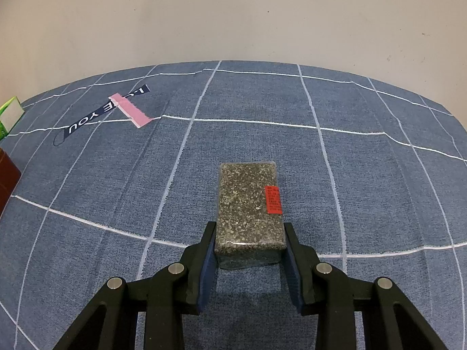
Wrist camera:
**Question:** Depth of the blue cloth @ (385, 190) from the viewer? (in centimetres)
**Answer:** 15.0 cm

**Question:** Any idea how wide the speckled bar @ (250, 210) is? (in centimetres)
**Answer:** 3.4 cm

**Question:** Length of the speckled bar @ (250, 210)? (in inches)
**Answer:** 2.5 in

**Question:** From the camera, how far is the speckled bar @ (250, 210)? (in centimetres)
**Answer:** 11.1 cm

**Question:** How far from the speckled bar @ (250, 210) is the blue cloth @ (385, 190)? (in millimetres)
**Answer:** 122 mm

